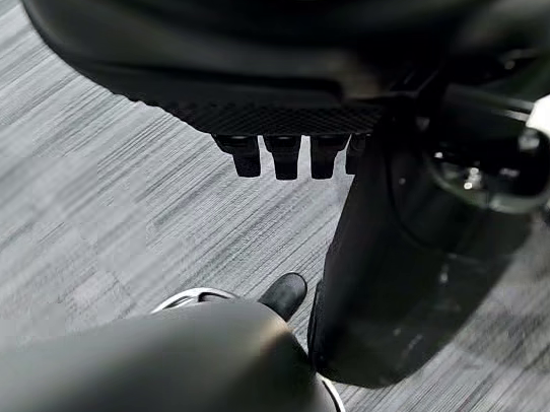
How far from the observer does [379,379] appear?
2.72 inches

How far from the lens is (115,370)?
0.282ft

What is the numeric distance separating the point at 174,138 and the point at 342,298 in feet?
2.295

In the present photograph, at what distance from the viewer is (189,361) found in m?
0.096

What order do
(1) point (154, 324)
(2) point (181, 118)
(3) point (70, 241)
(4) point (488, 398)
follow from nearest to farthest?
(2) point (181, 118) < (1) point (154, 324) < (4) point (488, 398) < (3) point (70, 241)

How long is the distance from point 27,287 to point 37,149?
29.8cm

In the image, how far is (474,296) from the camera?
50 millimetres

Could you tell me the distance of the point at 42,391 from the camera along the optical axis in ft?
0.249

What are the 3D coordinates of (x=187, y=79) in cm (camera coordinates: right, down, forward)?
(-1.7, -2.5, 6.5)

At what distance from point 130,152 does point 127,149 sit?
0.034 feet

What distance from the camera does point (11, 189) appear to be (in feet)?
2.367

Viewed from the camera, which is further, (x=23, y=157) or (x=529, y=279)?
(x=23, y=157)

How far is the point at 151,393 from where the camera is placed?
8.1cm

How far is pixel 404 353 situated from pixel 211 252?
592mm

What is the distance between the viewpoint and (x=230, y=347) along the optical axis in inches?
4.30

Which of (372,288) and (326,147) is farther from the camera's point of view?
(326,147)

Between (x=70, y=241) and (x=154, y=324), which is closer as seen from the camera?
(x=154, y=324)

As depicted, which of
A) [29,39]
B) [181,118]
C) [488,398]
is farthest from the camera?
[29,39]

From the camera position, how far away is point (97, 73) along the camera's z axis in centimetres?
6.6

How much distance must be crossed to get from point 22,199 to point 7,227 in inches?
2.55

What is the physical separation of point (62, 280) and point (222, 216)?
339mm

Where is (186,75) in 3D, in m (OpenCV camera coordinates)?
(-0.017, -0.026, 0.064)

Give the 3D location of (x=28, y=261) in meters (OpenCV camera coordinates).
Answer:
(-0.495, 0.113, 0.675)
